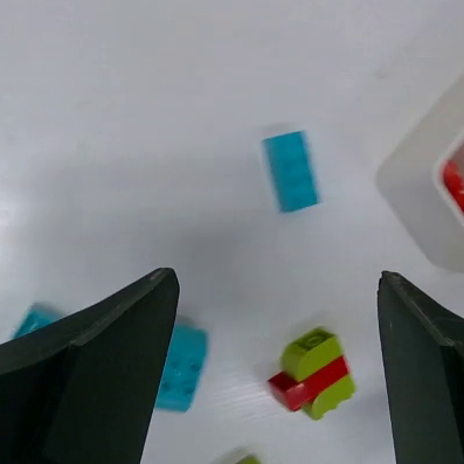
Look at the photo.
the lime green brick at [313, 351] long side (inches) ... 2.0
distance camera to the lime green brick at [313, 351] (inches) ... 15.0
